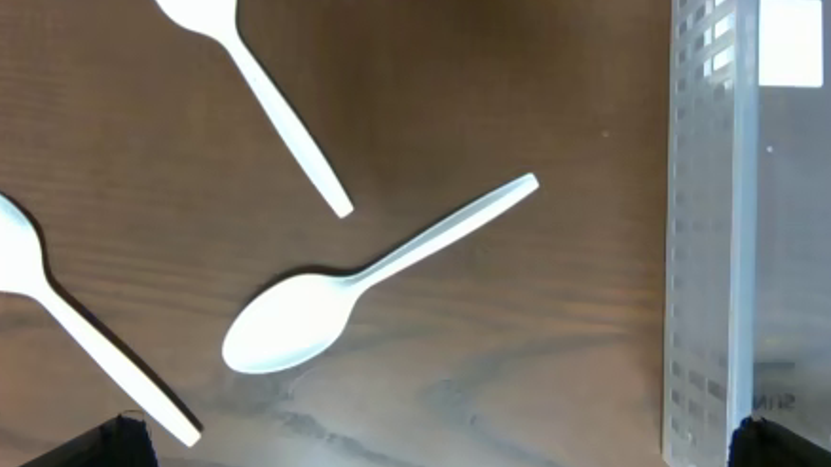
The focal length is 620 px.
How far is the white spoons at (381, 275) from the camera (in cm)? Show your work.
True size ≈ 14.5 cm
Endpoints: (222, 356), (491, 221)
Size in pixels = √((491 − 222)² + (356 − 221)²) = 301 px
Distance from the camera = focal length × true size ÷ size in pixels = 620 × 14.5 ÷ 301 = 29.9 cm
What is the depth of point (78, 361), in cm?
29.0
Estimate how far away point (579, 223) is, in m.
0.305
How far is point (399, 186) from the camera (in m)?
0.300
